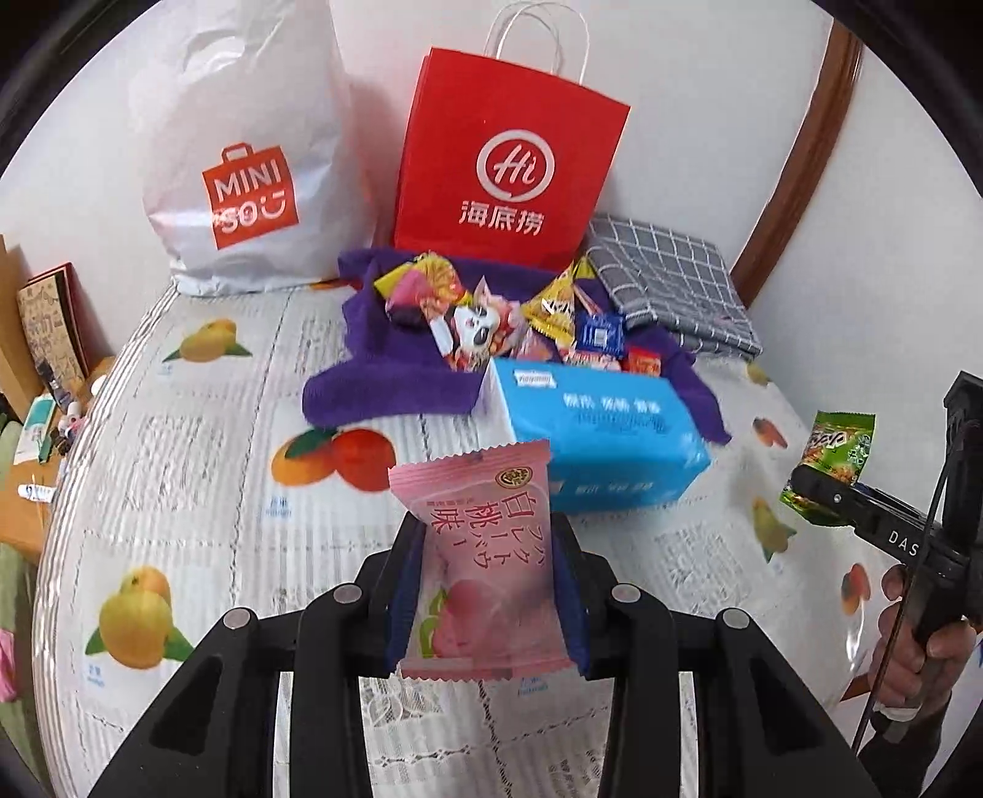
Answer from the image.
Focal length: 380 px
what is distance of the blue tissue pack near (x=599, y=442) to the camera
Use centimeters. It's roughly 21.2 centimeters from the lens.
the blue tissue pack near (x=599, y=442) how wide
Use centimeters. Approximately 9.6 centimeters.
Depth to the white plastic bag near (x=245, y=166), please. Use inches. The white plastic bag near (x=245, y=166) sits about 8.9 inches away.
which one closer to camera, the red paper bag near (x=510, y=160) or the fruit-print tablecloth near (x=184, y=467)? I'd say the fruit-print tablecloth.
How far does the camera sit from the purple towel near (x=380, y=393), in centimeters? About 24.7 centimeters.
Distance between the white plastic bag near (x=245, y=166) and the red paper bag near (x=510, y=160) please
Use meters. approx 0.260 meters
